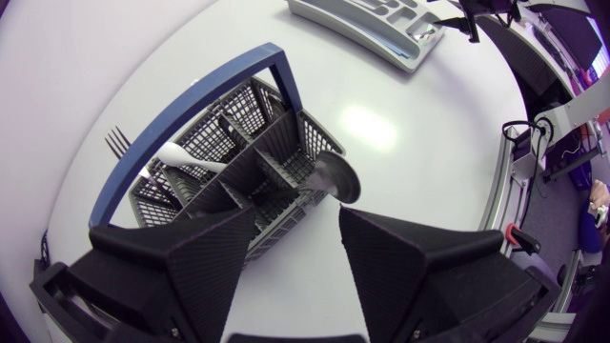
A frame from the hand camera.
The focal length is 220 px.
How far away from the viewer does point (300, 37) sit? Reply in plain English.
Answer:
The distance between the lens and point (300, 37) is 428 millimetres.
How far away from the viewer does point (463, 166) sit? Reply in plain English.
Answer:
The distance between the lens and point (463, 166) is 296 millimetres.
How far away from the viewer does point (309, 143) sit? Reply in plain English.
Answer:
The distance between the lens and point (309, 143) is 269 millimetres.
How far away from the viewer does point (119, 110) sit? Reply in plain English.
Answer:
The distance between the lens and point (119, 110) is 417 millimetres.
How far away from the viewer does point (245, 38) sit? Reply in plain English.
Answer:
The distance between the lens and point (245, 38) is 444 millimetres.
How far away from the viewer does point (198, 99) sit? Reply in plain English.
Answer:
The distance between the lens and point (198, 99) is 115 millimetres.
